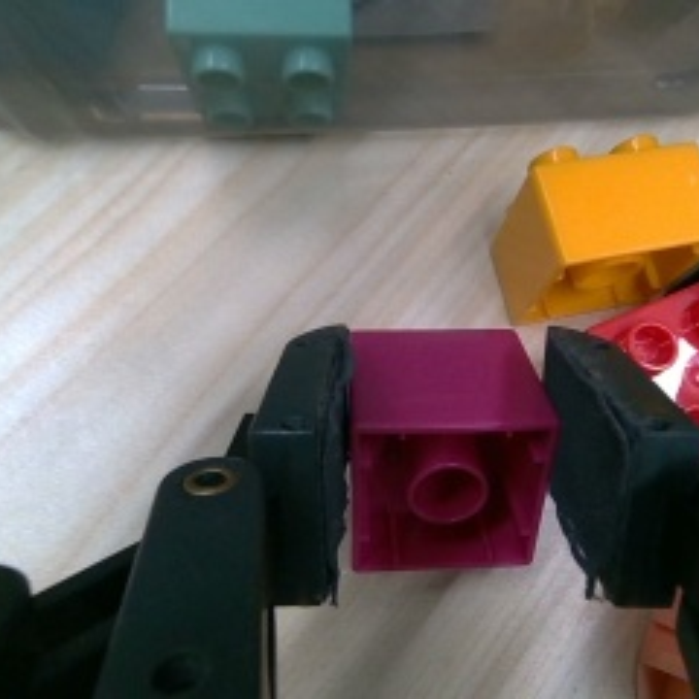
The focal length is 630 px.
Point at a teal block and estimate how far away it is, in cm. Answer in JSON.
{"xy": [263, 50], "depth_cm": 11.0}
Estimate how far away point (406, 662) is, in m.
0.113
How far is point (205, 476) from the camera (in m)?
0.071
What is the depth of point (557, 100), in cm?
13.4
